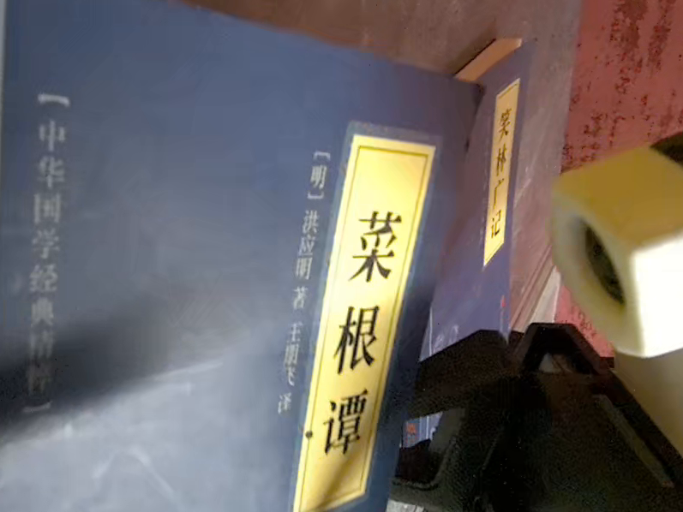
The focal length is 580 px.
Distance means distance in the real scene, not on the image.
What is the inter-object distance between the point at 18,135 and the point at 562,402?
0.533ft

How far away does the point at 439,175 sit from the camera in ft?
0.54

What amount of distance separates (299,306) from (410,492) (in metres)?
0.11

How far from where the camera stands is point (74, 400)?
9.0 cm

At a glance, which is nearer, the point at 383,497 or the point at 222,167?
the point at 222,167

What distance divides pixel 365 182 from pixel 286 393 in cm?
4.9

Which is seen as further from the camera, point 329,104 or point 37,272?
point 329,104

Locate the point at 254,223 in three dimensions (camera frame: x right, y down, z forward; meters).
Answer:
(-0.018, -0.006, 0.116)

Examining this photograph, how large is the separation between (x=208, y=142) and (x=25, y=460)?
60 millimetres

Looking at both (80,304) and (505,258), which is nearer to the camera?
(80,304)

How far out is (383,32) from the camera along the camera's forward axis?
0.688 feet

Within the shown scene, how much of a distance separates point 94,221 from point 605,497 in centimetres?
14.2

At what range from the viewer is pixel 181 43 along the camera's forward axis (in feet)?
0.31

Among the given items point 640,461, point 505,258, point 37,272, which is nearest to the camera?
point 37,272

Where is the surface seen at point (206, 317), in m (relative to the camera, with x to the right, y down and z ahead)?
(-0.027, 0.011, 0.110)

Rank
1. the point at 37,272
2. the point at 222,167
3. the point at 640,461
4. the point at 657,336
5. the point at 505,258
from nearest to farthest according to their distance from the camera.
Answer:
the point at 37,272
the point at 222,167
the point at 657,336
the point at 640,461
the point at 505,258

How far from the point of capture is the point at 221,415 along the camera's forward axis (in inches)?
4.69

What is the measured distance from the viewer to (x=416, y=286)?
0.551 feet

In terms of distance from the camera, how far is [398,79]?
14.2cm

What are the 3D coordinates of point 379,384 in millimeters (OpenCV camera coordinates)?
(8, 32, 164)

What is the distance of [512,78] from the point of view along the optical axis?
1.066 ft

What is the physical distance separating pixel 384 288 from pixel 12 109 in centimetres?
10.3

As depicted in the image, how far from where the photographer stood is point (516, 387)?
19.7cm
